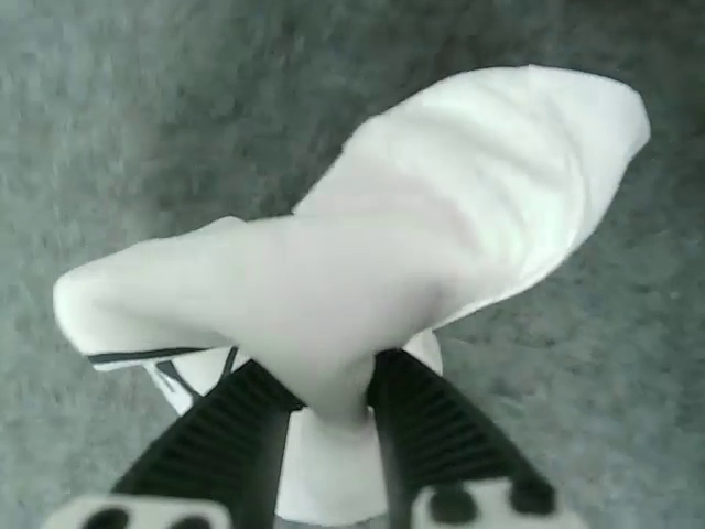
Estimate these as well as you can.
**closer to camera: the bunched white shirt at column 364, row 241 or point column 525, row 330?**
The bunched white shirt at column 364, row 241 is closer to the camera.

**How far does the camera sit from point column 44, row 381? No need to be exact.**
Roughly 27 centimeters from the viewpoint.

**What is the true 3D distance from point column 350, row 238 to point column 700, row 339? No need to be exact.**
My estimate is 18 centimeters.

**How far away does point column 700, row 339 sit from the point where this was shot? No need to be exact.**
That's 21 centimeters.

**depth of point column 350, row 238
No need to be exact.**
Roughly 12 centimeters.

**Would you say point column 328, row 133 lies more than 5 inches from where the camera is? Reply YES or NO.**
YES.

